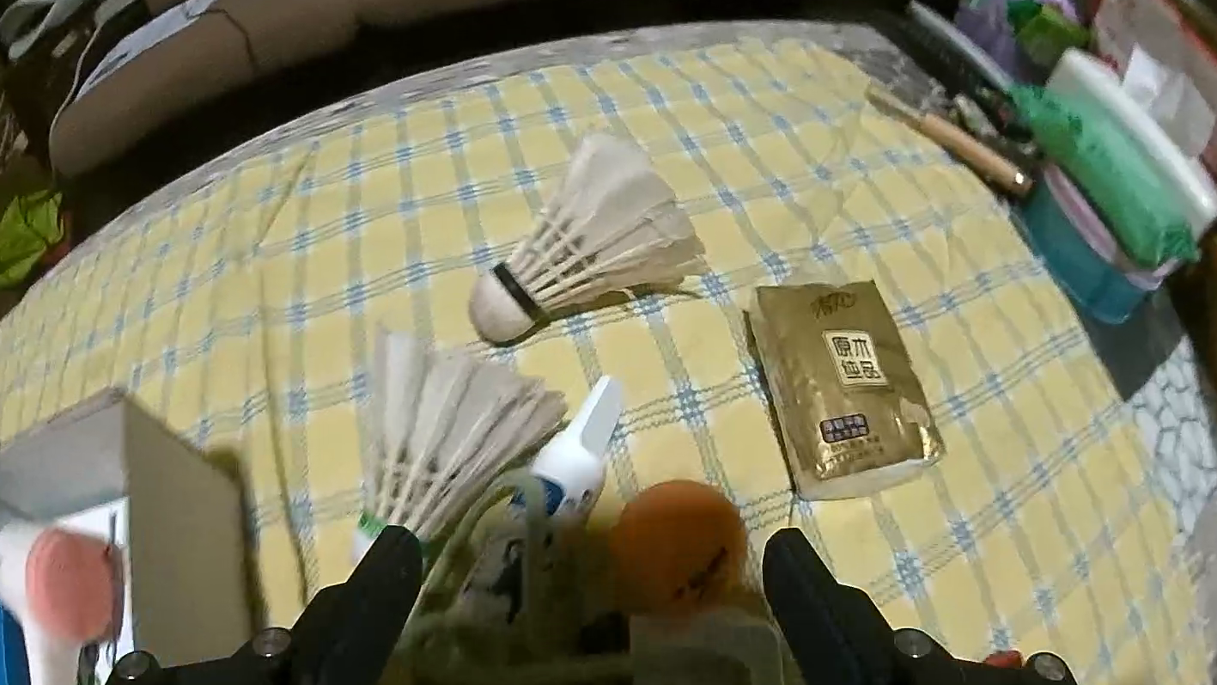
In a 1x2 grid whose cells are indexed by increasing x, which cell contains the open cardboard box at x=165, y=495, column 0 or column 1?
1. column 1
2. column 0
2
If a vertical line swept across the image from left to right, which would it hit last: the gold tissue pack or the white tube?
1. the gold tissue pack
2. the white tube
1
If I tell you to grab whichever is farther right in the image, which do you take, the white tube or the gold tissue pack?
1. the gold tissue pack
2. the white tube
1
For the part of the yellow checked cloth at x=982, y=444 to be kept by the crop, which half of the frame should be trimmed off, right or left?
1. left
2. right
1
